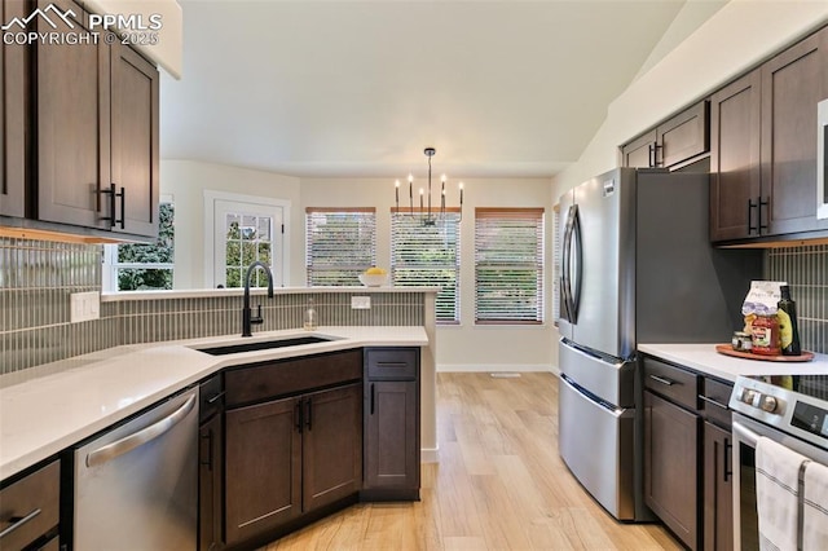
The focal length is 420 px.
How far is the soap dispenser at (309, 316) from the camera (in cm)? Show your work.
Edges: (311, 297), (309, 330)
Actual size ≈ 21.8 cm
Size in pixels = √((311 − 309)² + (330 − 297)²) = 33 px
Distance = focal length × actual size / size in pixels = 420 × 21.8 / 33 = 277.5 cm
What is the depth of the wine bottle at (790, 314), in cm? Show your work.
Edges: (784, 282), (792, 356)
Actual size ≈ 33.5 cm
Size in pixels = √((792 − 784)² + (356 − 282)²) = 74 px
Distance = focal length × actual size / size in pixels = 420 × 33.5 / 74 = 190.1 cm
